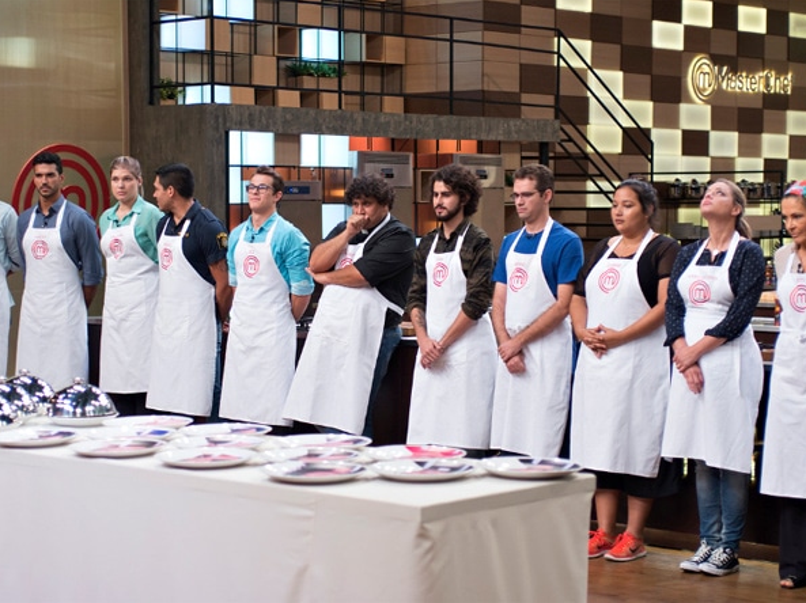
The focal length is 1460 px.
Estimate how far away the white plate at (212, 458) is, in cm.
328.5
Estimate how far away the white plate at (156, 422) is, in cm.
402.7
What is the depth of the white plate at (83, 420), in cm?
393.0
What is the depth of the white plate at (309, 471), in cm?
309.0
